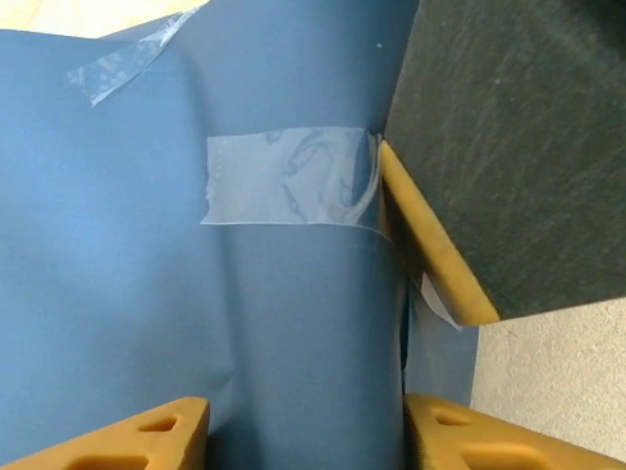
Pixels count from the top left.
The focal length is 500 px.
Looking at this photo, what's the depth of the surface at (625, 325)? Give it in millimetres. 133
Estimate depth: the surface at (580, 434). Give it in millimetres. 128
What's the camera depth reading for the surface at (357, 428)? Give it in millimetres. 72
Give me the range from the camera to the surface at (266, 318). Give it in millimetres. 85
Compute the depth of the surface at (218, 282) in camera coordinates. Give it in millimetres. 96
